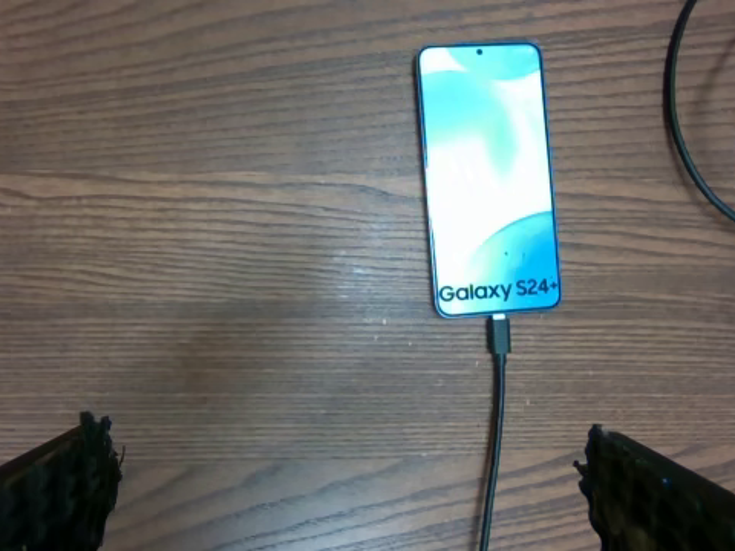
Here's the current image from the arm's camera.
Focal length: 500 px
TCP to the phone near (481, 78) along tool axis: 24.0 cm
the phone left-right offset from the fingertips: 7.4 cm right
Cam view up-or-down from the gripper axis for the phone: up
